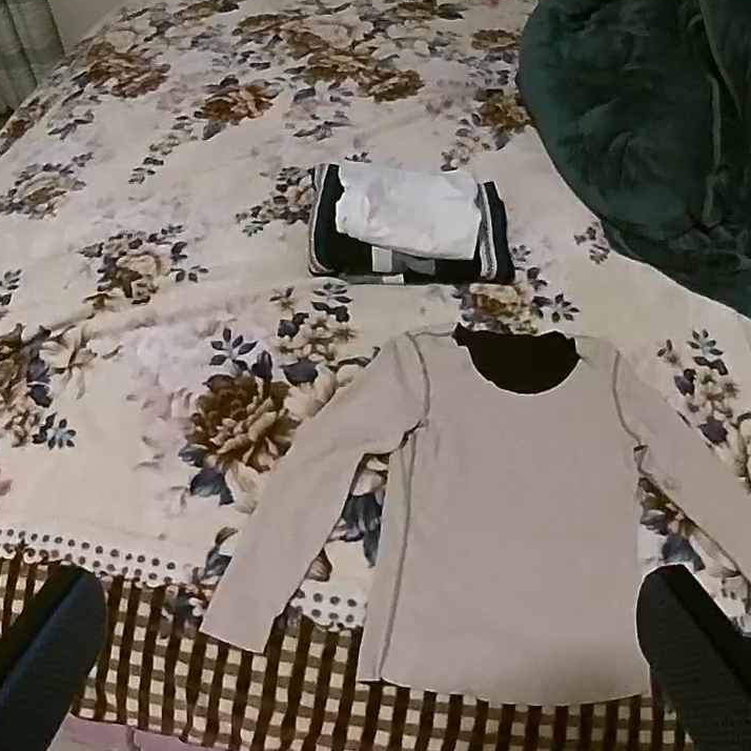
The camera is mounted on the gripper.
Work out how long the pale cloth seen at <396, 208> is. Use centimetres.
19.1 centimetres
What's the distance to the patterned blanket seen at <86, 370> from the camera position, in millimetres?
810 millimetres
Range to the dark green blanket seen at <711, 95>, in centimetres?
85.6 centimetres
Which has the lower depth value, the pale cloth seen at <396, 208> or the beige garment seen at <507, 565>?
the beige garment
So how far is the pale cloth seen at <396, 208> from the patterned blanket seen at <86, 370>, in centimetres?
46.6 centimetres
